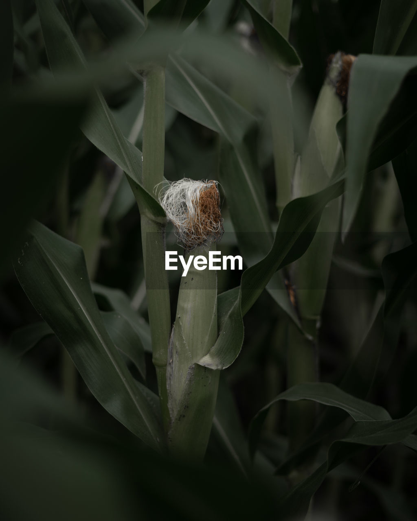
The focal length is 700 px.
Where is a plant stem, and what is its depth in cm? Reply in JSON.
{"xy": [154, 227], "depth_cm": 72.4}
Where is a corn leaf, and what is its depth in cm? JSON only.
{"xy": [89, 336], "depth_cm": 75.6}
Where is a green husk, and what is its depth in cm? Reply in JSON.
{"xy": [185, 366], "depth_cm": 72.3}
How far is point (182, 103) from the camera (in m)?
0.878
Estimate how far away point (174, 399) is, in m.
0.736
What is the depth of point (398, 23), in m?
0.723
